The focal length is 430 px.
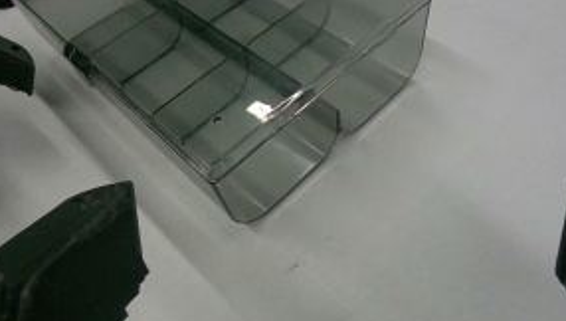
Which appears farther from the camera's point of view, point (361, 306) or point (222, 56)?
point (222, 56)

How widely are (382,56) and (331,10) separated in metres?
0.069

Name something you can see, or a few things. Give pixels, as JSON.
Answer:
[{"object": "box", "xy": [220, 54]}]

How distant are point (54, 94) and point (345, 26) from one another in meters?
0.167

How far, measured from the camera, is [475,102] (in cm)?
20.2

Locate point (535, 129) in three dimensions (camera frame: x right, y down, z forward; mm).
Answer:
(115, -14, 188)

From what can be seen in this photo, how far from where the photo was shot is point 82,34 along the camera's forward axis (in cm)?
27.6

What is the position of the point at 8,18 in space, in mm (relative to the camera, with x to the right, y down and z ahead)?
(-181, -94, 299)

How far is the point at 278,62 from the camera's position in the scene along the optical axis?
233mm

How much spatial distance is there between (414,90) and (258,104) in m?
0.078

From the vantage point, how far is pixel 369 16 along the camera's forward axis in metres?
0.215

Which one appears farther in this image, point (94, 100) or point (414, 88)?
point (94, 100)

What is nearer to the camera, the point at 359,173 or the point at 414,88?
the point at 359,173

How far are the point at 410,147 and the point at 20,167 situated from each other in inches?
7.56

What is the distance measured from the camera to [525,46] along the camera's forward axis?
0.217 meters

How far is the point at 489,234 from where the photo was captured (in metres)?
0.165

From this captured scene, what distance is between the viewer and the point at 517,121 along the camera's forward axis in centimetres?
19.2

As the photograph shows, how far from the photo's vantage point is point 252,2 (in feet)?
0.879
